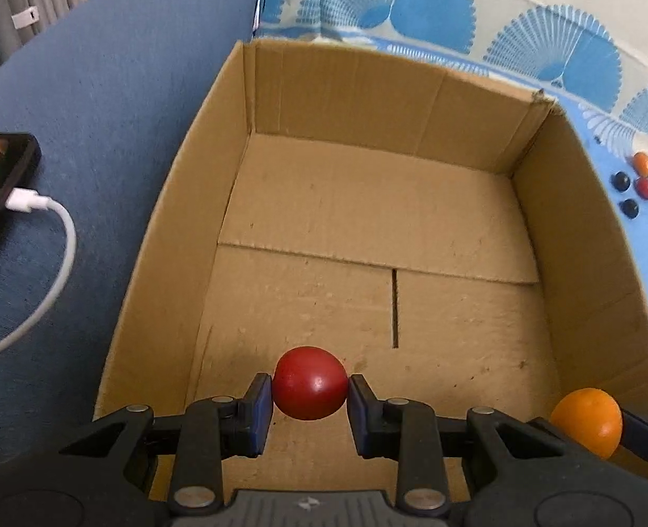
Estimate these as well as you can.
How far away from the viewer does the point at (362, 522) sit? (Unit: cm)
5.2 centimeters
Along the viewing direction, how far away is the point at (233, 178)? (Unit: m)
0.307 meters
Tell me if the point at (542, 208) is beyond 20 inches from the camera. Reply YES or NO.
NO
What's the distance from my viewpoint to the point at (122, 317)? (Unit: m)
0.141 meters
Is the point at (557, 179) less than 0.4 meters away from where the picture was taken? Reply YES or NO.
YES
